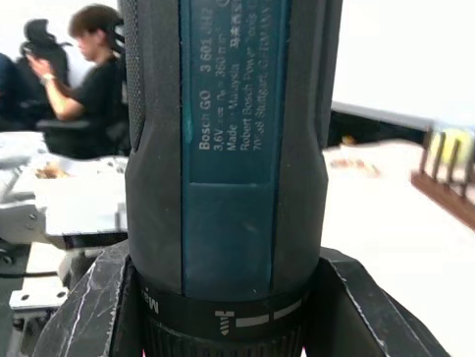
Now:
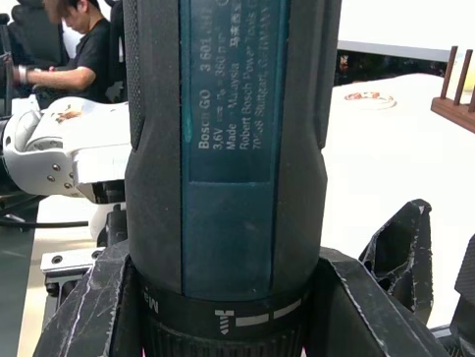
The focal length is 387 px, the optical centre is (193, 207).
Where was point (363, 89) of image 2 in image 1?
[348, 155]
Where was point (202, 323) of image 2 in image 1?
on the gripper
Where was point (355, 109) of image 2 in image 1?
[341, 177]
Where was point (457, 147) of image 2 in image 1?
[431, 225]
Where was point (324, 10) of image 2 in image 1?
on the gripper
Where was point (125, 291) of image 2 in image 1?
on the gripper
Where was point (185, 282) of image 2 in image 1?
on the gripper
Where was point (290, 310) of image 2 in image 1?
on the gripper
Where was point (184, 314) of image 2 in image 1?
on the gripper
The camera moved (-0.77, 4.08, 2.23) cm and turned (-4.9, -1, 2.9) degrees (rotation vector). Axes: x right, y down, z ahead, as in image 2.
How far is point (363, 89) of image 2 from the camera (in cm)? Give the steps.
In image 1: (348, 155)
Lens distortion: small
With the camera's turn undone = (348, 155) rotated by (4.9, 1, -2.9) degrees = (355, 112)
Shift in y = 112 - 89 = 23 px
Pixels from centre = 112 - 207 = -95 px
Depth = (focal length × move down - pixels from centre × move ahead) / shift = (387 × 4.08 - (-95) × 2.23) / 23 = (1578.96 - (-211.85)) / 23 = 1790.81 / 23 = 77.9 cm
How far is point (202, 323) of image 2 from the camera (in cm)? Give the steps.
In image 1: it moves with the camera, so can't triangulate
Depth ≈ 6.9 cm
